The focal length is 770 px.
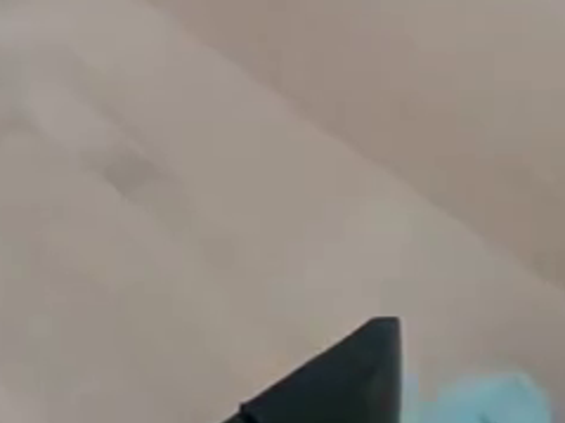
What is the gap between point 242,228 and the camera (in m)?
0.192

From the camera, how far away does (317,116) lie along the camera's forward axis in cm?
20.6

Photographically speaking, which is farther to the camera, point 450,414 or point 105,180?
point 105,180

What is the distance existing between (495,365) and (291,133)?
80 millimetres

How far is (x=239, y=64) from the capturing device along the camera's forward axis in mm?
216

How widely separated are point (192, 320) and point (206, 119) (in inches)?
2.17

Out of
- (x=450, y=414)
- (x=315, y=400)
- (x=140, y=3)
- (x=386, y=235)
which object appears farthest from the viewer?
(x=140, y=3)

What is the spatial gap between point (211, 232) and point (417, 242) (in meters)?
0.049

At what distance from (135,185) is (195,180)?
14mm

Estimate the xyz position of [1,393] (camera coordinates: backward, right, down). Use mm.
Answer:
(-178, -57, 38)

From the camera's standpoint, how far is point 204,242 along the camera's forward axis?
0.625 feet

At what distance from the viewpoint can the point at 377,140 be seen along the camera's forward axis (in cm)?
20.1

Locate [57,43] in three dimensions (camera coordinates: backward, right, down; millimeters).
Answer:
(-223, -58, -45)

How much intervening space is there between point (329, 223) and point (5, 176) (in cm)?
7.9

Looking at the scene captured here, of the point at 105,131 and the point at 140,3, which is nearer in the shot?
the point at 105,131

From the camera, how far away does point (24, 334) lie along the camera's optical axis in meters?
0.184

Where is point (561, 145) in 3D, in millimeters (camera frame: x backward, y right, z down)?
(-196, 75, -18)

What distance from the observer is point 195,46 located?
0.220 m

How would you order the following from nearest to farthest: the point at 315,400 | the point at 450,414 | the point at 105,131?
the point at 315,400
the point at 450,414
the point at 105,131

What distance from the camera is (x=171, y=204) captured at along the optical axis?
0.196m

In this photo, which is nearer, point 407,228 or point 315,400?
point 315,400

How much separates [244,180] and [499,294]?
0.070 meters

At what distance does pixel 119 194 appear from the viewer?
199 millimetres
